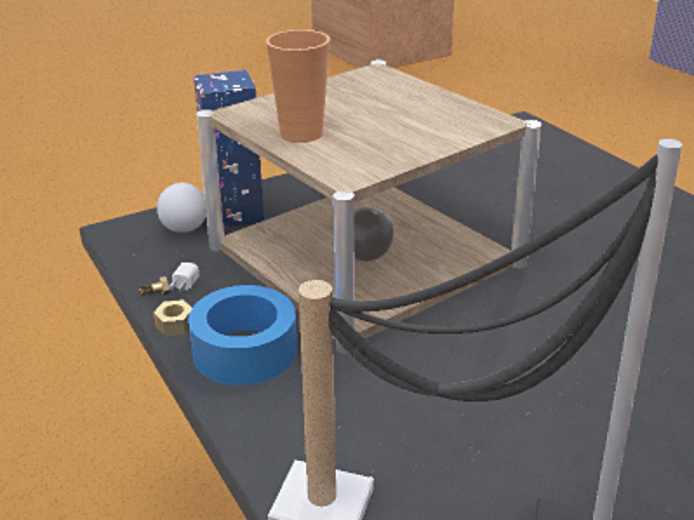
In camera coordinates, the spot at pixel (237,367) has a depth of 35.9 in.
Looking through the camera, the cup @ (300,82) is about 36.8 in away.
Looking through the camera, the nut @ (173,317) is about 39.0 in away.
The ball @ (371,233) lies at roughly 41.6 in from the camera.
